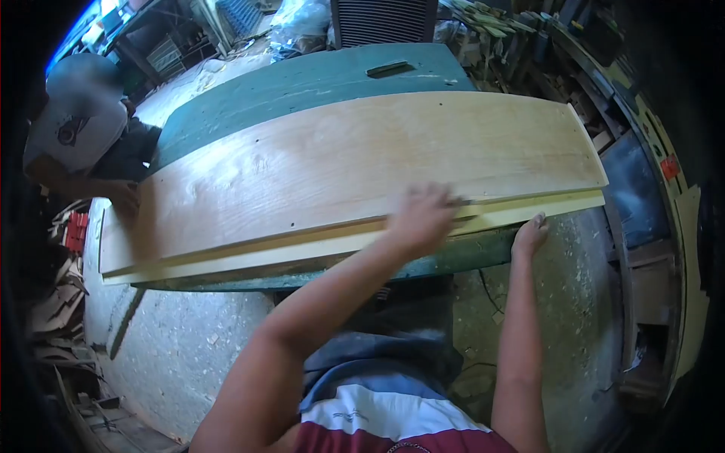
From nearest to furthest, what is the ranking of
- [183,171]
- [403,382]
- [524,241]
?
[403,382], [524,241], [183,171]

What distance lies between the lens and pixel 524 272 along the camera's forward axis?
0.375 metres

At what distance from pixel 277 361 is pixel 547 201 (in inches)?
25.40

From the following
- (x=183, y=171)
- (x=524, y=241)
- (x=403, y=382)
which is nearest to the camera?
(x=403, y=382)

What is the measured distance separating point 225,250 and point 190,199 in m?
0.190

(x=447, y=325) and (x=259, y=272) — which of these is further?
(x=447, y=325)

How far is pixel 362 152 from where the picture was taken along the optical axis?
44.4 cm

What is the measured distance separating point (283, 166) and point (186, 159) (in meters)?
0.347

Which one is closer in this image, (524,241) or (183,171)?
(524,241)

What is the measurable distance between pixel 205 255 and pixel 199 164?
248 millimetres

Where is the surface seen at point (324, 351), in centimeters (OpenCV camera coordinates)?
(-8.3, 25.3, 47.0)

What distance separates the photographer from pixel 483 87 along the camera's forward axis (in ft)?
4.333

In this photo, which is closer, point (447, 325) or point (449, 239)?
point (449, 239)

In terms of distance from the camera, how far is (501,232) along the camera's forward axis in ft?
1.449

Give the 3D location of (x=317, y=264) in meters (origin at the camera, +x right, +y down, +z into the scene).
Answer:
(-0.088, 0.052, 0.444)

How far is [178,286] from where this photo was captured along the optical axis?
46.6 centimetres

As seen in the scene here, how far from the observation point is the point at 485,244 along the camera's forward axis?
437 mm

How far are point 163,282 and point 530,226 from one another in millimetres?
925

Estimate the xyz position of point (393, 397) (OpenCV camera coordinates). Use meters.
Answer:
(0.049, 0.249, 0.297)

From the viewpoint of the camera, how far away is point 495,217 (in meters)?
0.423

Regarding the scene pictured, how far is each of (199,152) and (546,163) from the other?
917 mm

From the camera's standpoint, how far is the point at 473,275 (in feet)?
3.523

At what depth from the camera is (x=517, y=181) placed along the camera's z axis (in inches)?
16.64
